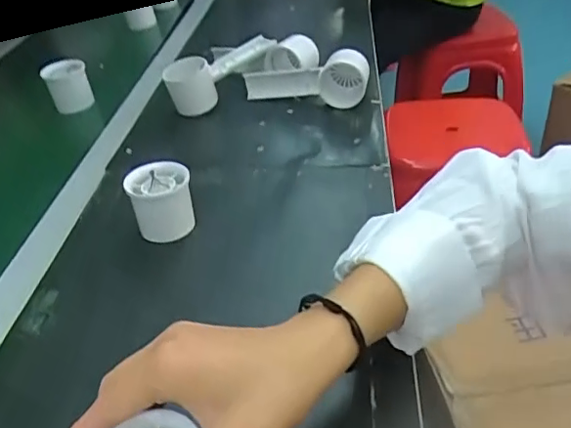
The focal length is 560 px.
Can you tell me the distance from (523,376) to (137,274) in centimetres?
53.1

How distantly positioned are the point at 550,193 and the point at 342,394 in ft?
0.59

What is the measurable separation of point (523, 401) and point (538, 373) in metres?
0.04

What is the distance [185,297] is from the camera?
0.52 metres

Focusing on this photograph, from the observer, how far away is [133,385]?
264 millimetres

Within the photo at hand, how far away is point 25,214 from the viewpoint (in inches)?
30.96

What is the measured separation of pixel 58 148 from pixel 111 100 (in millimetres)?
101

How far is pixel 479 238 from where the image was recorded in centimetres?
34.9

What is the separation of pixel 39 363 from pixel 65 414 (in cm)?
4.4

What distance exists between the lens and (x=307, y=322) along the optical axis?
0.978 feet

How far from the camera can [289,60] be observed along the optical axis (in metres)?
0.73

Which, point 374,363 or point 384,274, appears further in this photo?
point 374,363

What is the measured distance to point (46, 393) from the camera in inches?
16.56

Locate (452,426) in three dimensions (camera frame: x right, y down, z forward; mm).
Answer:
(219, 279, 730)

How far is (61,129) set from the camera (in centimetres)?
75.1

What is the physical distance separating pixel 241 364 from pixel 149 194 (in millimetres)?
245

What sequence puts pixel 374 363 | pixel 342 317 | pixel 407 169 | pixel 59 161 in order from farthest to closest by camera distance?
pixel 407 169 > pixel 59 161 > pixel 374 363 > pixel 342 317

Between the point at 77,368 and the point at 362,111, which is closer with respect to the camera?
the point at 77,368

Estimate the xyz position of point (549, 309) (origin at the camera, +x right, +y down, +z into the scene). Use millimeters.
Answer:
(184, 67, 389)

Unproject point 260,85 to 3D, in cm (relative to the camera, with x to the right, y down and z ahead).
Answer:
(-3.5, -18.1, 78.3)

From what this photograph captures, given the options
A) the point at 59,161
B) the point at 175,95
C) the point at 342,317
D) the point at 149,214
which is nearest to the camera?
the point at 342,317

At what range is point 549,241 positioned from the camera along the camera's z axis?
0.34 meters

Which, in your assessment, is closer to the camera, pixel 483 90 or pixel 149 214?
pixel 149 214
